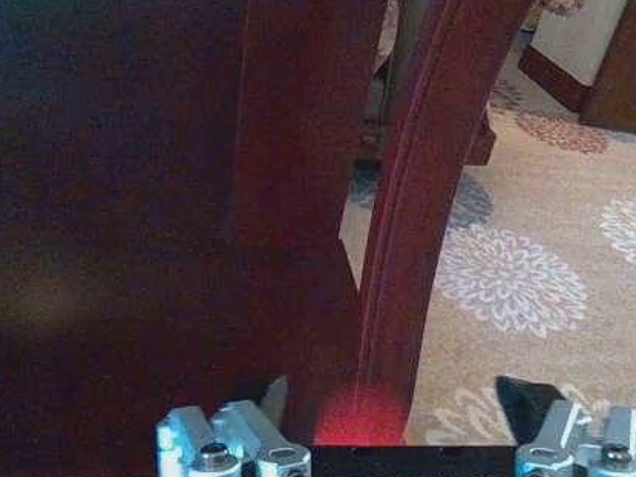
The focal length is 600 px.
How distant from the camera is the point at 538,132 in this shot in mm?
1746

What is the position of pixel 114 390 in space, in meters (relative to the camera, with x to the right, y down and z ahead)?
(-0.238, 0.179, 0.717)

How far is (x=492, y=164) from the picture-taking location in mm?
1513

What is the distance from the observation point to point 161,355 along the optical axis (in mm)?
706

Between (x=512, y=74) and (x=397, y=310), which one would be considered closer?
(x=397, y=310)

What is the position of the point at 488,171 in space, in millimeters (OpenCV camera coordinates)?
(429, -169, 1483)

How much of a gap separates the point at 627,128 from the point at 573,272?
36.93 inches

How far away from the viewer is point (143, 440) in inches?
26.47

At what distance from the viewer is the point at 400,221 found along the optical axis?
54.9cm

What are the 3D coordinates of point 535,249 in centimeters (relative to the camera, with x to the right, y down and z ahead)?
(45.5, 2.2, 121.9)

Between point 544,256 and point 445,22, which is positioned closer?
point 445,22

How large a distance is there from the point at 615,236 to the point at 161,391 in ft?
3.470

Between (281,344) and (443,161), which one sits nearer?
(443,161)

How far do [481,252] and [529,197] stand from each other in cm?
30.8

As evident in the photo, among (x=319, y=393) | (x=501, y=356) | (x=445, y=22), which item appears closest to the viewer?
(x=445, y=22)

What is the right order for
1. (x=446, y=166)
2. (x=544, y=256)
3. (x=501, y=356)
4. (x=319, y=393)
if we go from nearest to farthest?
(x=446, y=166), (x=319, y=393), (x=501, y=356), (x=544, y=256)

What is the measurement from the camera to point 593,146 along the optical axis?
5.678ft

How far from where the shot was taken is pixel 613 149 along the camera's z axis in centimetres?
173.1

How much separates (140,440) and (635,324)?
0.876m

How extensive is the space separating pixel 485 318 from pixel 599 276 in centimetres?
32.6

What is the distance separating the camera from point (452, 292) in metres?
1.064

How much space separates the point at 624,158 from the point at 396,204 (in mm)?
1427

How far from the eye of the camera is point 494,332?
39.09 inches
